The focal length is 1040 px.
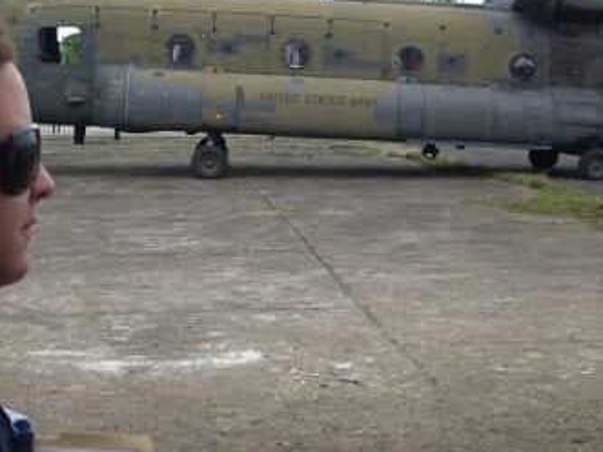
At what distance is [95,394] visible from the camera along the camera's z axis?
5.76 m

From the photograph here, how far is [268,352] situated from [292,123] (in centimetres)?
1067

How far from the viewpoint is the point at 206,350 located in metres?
6.67

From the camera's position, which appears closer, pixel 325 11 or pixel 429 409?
pixel 429 409

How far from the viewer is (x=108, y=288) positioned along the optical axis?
8614 mm

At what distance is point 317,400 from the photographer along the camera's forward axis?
225 inches

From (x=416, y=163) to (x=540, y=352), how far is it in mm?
14242

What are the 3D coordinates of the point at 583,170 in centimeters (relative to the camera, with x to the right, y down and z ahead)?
(486, -95, 1806)

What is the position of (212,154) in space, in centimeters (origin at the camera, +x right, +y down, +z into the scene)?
(-147, -118, 1712)

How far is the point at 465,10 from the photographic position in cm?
1775

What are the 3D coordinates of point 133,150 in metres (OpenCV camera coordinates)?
(-3.78, -1.70, 23.35)

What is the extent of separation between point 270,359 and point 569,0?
12.3 m

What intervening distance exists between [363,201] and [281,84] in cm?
320

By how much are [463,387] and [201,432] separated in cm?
164

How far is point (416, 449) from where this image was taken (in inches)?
197

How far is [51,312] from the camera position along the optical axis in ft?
25.3

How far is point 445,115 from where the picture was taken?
17273 millimetres

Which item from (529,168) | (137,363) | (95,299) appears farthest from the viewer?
(529,168)

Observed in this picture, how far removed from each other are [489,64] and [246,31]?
4084 mm

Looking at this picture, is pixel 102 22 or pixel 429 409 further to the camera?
pixel 102 22

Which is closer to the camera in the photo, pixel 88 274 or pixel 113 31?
pixel 88 274

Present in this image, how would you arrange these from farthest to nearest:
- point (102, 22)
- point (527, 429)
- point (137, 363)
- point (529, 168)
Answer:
point (529, 168) > point (102, 22) > point (137, 363) > point (527, 429)

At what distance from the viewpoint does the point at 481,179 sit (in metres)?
18.0
